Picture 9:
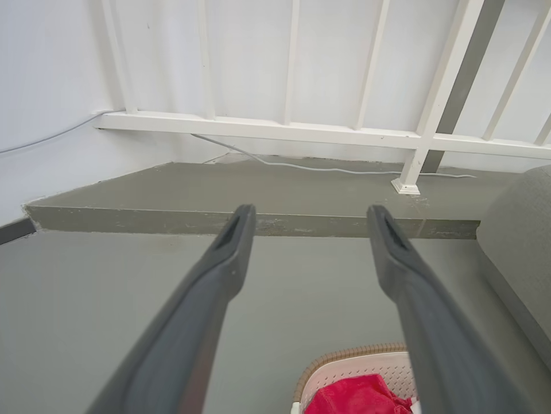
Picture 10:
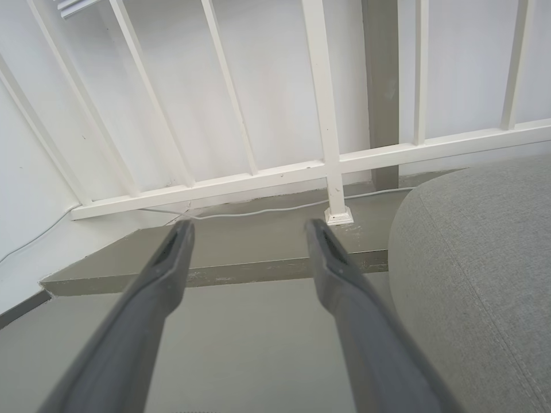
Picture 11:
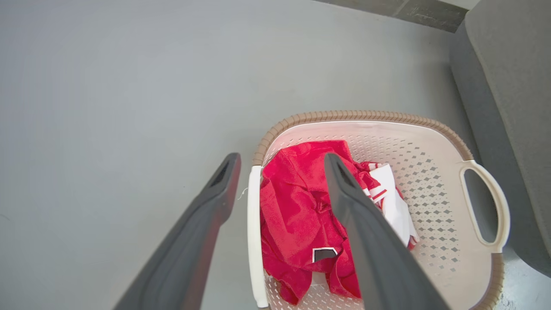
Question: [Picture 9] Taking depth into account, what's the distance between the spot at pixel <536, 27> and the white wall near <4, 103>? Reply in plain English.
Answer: Best guess: 117.0 centimeters.

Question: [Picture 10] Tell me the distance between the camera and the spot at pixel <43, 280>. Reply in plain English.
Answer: 84.5 centimeters.

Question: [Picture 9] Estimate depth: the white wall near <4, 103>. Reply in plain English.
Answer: That's 55.7 centimeters.

